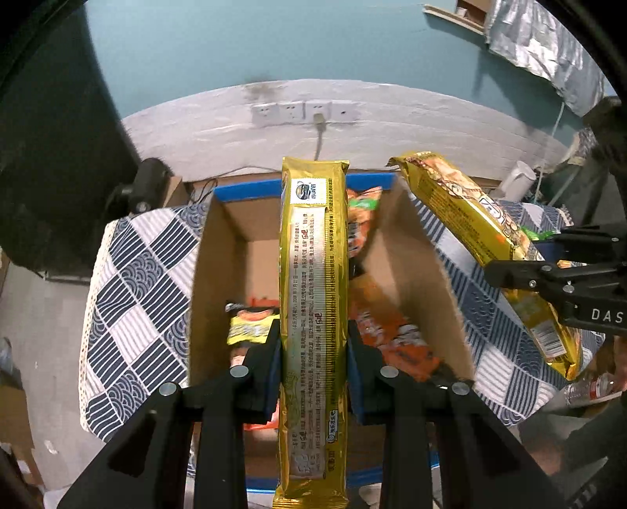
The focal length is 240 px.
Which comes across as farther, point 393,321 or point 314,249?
point 393,321

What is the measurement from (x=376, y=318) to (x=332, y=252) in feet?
0.36

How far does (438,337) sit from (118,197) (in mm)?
943

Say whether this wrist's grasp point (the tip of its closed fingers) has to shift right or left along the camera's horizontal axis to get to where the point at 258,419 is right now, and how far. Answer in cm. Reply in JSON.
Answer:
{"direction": "left", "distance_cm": 1.7}

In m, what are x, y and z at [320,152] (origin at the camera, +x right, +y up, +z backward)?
(0.030, 0.411, -0.821)

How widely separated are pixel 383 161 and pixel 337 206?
879 mm

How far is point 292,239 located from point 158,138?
0.90 meters

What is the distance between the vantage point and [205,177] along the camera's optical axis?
33.97 inches

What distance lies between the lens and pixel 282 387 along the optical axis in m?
0.09

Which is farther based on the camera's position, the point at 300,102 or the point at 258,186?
the point at 300,102

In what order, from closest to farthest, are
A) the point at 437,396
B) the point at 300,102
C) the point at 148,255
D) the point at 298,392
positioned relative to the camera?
the point at 437,396
the point at 298,392
the point at 148,255
the point at 300,102

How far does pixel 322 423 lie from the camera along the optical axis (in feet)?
0.29

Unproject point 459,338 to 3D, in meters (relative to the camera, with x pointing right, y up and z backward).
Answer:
(0.124, -0.063, -0.168)

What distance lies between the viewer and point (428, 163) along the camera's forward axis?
14.3cm

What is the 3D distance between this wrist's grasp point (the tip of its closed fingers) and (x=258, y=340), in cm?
8.7

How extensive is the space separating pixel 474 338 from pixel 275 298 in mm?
277

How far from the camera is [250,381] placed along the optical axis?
0.07m

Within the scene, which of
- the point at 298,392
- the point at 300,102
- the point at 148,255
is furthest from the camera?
the point at 300,102

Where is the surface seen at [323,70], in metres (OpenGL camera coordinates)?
(0.032, 0.569, -0.537)

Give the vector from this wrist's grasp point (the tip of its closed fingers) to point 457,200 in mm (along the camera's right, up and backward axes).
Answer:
(93, 76, 0)

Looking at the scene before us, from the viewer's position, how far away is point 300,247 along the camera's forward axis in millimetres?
110

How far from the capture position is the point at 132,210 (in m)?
0.65

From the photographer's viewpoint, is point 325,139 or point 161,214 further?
point 325,139

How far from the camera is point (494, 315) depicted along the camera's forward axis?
286mm

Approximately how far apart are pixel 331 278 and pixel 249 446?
0.24 m

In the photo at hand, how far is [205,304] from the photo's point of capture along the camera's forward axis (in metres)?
0.21

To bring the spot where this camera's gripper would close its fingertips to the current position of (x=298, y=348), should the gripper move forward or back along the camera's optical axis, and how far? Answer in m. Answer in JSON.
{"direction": "back", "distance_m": 0.034}
